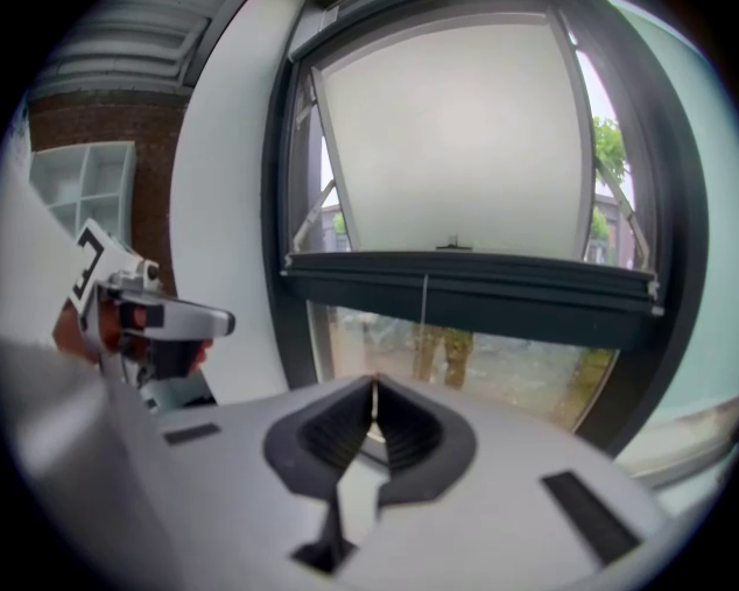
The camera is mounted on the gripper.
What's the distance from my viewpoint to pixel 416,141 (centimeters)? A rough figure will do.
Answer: 41 centimeters
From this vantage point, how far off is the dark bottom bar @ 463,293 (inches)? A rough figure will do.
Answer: 10 inches
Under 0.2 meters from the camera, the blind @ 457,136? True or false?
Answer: false
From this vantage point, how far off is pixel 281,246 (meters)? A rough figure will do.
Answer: 0.46 meters
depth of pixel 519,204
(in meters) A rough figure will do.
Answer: 0.37 meters
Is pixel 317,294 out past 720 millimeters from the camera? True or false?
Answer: false
